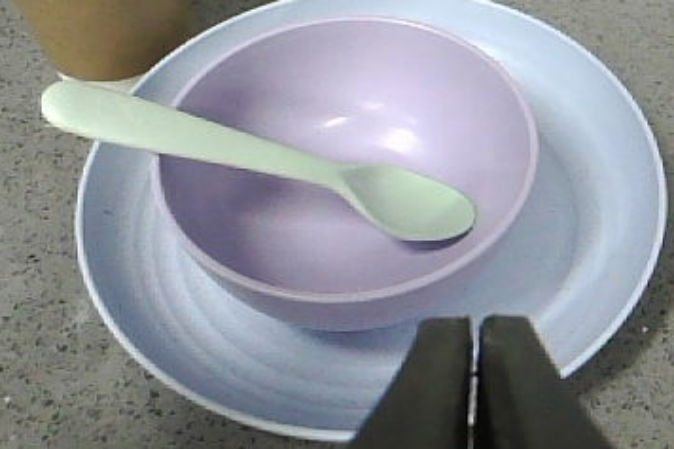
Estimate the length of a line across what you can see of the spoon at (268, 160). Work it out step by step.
Physical size ≈ 15.7 cm
Edge pixels: (46, 89), (470, 225)
Size in the image = √((470 − 46)² + (225 − 89)²) = 445 px
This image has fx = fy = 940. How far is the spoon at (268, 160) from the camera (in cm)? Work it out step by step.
Depth = focal length × physical size / size in the image = 940 × 15.7 / 445 = 33.2 cm
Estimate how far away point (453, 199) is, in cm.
37.1
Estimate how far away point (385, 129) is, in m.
0.394
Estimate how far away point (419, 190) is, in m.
0.370
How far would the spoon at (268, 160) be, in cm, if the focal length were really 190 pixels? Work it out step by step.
Depth = focal length × physical size / size in the image = 190 × 15.7 / 445 = 6.7 cm
